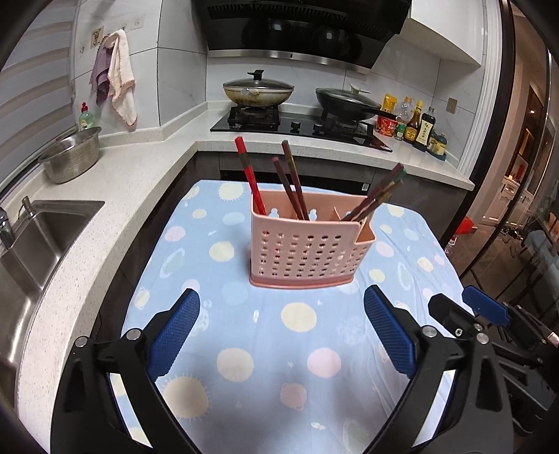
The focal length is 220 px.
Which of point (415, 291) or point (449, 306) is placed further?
point (415, 291)

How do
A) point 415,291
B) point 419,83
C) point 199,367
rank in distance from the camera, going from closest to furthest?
point 199,367 → point 415,291 → point 419,83

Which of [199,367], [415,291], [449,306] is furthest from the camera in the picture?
[415,291]

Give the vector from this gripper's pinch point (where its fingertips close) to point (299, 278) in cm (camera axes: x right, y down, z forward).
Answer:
(3.1, 4.7, 20.0)

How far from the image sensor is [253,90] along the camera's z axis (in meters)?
0.72

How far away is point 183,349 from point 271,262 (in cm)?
18.2

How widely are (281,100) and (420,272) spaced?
82.8 centimetres

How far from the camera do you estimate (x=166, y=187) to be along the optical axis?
480 millimetres

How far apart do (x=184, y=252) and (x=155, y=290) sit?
94 millimetres

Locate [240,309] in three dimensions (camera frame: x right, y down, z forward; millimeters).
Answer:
(-60, 125, 304)

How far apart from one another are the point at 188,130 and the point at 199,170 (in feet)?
0.62

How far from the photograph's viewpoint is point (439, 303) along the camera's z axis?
112 mm

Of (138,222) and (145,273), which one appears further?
(138,222)

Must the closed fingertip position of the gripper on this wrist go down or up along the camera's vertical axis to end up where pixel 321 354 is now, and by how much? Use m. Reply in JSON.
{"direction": "down", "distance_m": 0.146}

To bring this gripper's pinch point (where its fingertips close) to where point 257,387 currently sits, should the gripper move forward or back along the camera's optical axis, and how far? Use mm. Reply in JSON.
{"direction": "forward", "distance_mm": 87}

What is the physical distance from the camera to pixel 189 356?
0.23m

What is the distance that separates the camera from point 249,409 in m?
0.19

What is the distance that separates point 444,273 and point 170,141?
3.002 ft

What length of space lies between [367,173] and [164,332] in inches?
32.95

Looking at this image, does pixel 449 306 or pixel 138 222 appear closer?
pixel 449 306

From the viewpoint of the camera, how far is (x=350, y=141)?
78.9 centimetres

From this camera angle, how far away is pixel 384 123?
39.44 inches

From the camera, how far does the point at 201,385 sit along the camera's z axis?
208 mm

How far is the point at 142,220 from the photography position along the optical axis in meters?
0.38

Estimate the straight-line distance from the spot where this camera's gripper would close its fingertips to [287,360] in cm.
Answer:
19.1

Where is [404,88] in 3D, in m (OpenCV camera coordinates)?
(0.787, -0.873, 0.979)

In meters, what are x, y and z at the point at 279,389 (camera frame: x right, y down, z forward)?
(-0.001, 0.209, 0.218)
